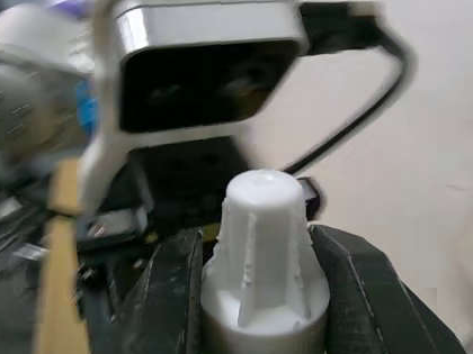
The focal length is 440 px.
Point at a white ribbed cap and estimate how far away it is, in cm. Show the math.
Position in the image: (264, 292)
Edges: (203, 286), (327, 286)
Size in pixels = 327 - 203 = 124 px
Actual size ~ 2.3 cm
Depth = focal length * actual size / size in pixels = 440 * 2.3 / 124 = 8.2 cm
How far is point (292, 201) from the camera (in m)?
0.08
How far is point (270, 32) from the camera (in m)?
0.10
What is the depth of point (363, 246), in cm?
8.4
